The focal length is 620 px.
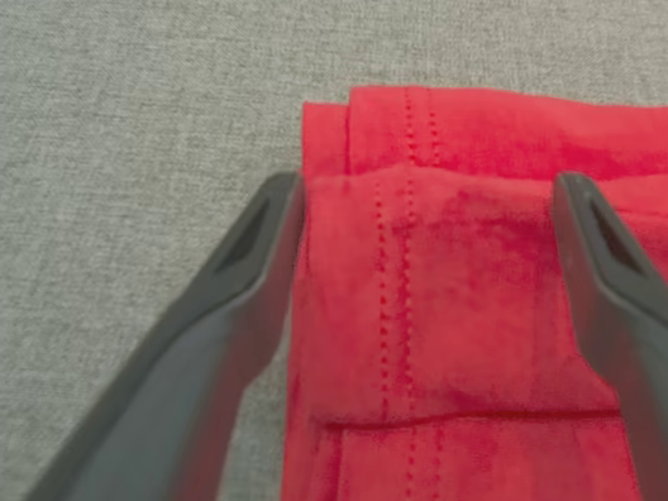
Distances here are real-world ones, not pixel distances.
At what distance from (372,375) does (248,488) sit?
0.033m

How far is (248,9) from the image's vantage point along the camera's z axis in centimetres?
17.1

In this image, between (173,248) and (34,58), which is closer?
(173,248)

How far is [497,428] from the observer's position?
0.370ft

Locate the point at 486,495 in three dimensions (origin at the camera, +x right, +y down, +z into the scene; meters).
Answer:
(0.026, 0.042, 0.109)

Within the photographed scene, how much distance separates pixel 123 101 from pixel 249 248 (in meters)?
0.086

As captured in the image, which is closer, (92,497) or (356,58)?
(92,497)

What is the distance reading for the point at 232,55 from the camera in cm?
16.2

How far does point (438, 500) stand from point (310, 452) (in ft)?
0.078

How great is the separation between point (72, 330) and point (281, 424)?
46 millimetres

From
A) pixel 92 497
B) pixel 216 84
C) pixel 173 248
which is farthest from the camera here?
pixel 216 84

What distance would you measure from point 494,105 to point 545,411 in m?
0.062

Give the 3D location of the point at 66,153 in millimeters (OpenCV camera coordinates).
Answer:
(-63, -23, 150)

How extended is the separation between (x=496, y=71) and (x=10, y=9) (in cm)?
13.8

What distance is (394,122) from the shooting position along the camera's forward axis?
5.07 inches

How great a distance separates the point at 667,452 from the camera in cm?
6.6

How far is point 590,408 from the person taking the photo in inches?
4.24

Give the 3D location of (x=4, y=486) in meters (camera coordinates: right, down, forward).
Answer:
(-0.058, 0.041, 0.121)

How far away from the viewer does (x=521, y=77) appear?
155mm

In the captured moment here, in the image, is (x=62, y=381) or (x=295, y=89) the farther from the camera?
(x=295, y=89)

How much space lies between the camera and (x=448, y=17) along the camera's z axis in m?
0.166

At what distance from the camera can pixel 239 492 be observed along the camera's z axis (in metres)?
0.119

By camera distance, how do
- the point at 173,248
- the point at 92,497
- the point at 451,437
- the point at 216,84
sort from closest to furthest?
the point at 92,497 → the point at 451,437 → the point at 173,248 → the point at 216,84
